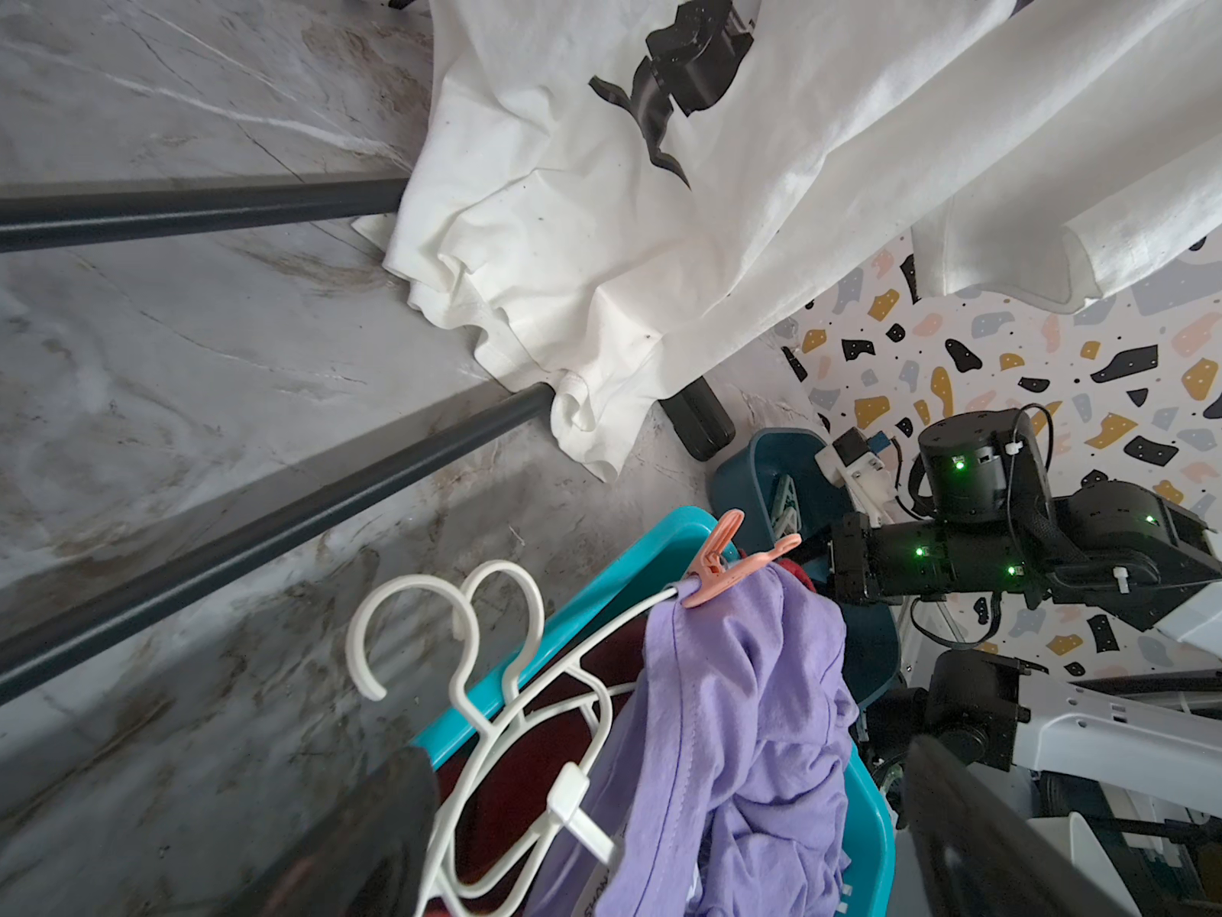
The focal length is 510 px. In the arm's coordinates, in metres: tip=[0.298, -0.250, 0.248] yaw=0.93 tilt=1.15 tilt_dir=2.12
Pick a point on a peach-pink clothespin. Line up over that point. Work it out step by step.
Peach-pink clothespin: at (716, 578)
Spot straight below the gripper: (362, 792)
Gap right in the picture ≈ 0.112 m
Gap up in the picture ≈ 0.090 m
Picture right, in the arm's axes = (cos(yaw), sin(yaw)) = (cos(0.93), sin(0.93)) = (0.598, 0.802)
Picture up, in the arm's axes = (-sin(yaw), cos(yaw)) = (-0.802, 0.598)
Move = gap right × picture right + gap up × picture up = 0.112 × (0.598, 0.802) + 0.090 × (-0.802, 0.598) = (-0.005, 0.144) m
Target = tip + move = (0.298, -0.250) + (-0.005, 0.144) = (0.293, -0.106) m
Distance to move = √((-0.005)² + 0.144²) = 0.144 m
Lined up already (within 0.02 m)? 0.144 ≥ 0.02, so no
